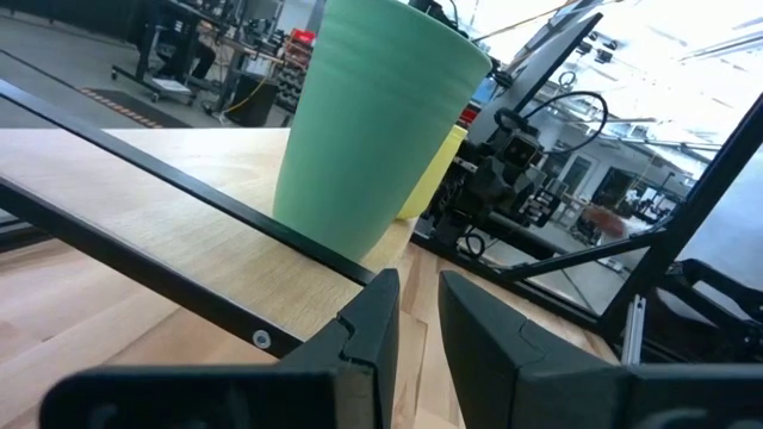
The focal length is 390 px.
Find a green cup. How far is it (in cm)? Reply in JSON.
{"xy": [371, 119], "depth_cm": 17.5}
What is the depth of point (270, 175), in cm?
30.6
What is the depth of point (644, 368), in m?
0.035
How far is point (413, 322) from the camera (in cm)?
51.5
